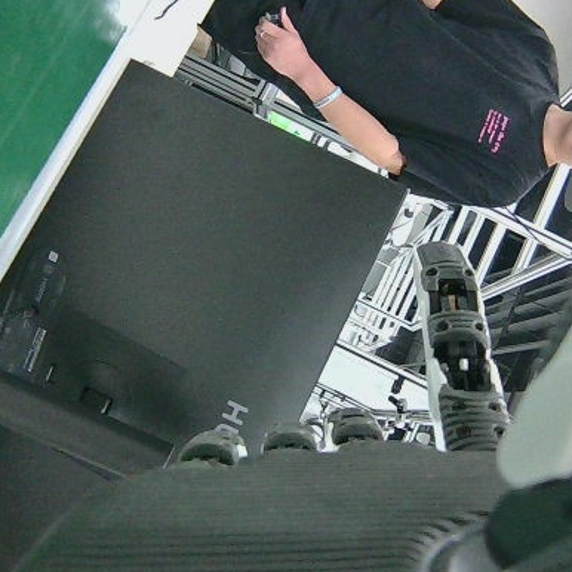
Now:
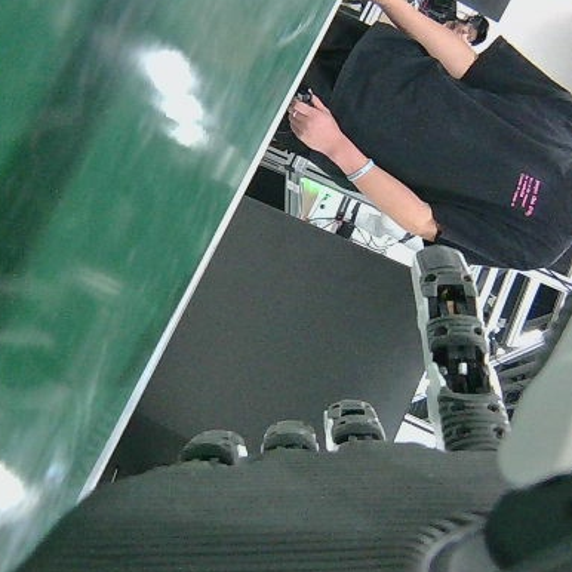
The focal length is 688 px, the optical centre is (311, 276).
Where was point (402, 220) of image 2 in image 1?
[367, 150]
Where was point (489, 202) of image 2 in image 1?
[456, 137]
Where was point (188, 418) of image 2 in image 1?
[130, 317]
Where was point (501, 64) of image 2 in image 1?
out of view
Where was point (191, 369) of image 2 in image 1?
[133, 267]
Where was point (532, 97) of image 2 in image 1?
[506, 31]
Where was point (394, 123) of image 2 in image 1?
[364, 51]
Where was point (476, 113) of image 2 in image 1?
[448, 44]
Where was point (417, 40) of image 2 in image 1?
out of view
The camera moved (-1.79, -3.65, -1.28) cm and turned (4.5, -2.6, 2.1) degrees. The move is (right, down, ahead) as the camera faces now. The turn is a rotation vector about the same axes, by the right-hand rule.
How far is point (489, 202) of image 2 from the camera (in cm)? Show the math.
Same point in image 1: (456, 137)
Lens distortion: small
Corrected for the turn = (456, 137) rotated by (-4.5, 2.6, -2.1) degrees = (483, 186)
Parallax in y = 186 − 202 = -16 px
Pixels from centre = 186 − 276 = -90 px
Depth = (focal length × move down − pixels from centre × move ahead) / parallax = (688 × (-3.65) − (-90) × (-1.28)) / (-16) = (-2511.2 − 115.2) / (-16) = -2626.4 / (-16) = 164.2 cm
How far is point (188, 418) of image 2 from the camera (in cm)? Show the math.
Same point in image 1: (130, 317)
Lens distortion: small
Corrected for the turn = (130, 317) rotated by (-4.5, 2.6, -2.1) degrees = (164, 377)
Parallax in y = 377 − 418 = -41 px
Pixels from centre = 377 − 276 = 101 px
Depth = (focal length × move down − pixels from centre × move ahead) / parallax = (688 × (-3.65) − 101 × (-1.28)) / (-41) = (-2511.2 − (-129.28)) / (-41) = -2381.92 / (-41) = 58.1 cm
